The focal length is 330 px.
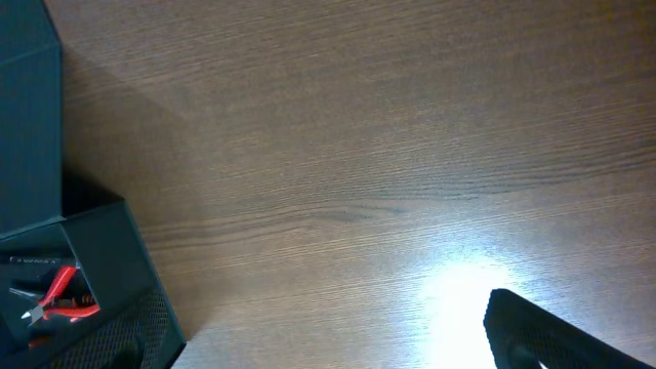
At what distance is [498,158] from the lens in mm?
335

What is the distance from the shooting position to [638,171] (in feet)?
1.089

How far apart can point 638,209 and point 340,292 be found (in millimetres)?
319

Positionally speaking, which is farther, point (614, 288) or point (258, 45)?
point (614, 288)

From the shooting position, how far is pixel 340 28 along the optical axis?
32.1 cm

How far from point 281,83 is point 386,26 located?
0.116 m

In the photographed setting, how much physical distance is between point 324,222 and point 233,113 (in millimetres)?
147

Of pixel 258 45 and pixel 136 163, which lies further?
pixel 136 163

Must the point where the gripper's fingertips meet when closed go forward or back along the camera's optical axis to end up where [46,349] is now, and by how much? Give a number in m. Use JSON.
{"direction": "back", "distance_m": 0.034}

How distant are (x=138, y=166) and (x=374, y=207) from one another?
252 millimetres

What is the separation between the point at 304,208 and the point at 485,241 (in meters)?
0.194

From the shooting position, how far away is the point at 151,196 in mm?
355

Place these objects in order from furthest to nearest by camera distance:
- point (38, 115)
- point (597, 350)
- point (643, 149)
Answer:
1. point (643, 149)
2. point (38, 115)
3. point (597, 350)

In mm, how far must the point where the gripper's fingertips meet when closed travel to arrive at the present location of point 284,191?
259

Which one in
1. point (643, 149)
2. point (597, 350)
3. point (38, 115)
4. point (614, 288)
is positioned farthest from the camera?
point (614, 288)

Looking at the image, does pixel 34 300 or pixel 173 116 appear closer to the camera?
pixel 173 116

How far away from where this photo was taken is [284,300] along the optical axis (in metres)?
0.370

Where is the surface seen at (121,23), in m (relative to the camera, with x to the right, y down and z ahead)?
(-0.203, -0.160, 0.328)

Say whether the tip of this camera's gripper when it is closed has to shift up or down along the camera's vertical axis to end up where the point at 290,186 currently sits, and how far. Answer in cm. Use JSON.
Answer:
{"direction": "up", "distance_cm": 3.2}

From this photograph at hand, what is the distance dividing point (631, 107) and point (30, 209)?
56.1 cm

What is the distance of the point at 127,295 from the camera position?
0.322 meters

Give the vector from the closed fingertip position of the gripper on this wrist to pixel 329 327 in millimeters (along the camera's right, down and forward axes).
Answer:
(5, 128, 279)

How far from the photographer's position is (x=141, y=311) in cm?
8.3

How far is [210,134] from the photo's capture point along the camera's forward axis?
0.342 metres

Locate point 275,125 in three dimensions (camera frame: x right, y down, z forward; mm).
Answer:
(-50, -58, 338)

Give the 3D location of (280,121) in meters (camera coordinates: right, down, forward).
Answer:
(-0.045, -0.062, 0.337)

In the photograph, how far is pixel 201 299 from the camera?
37.3 centimetres
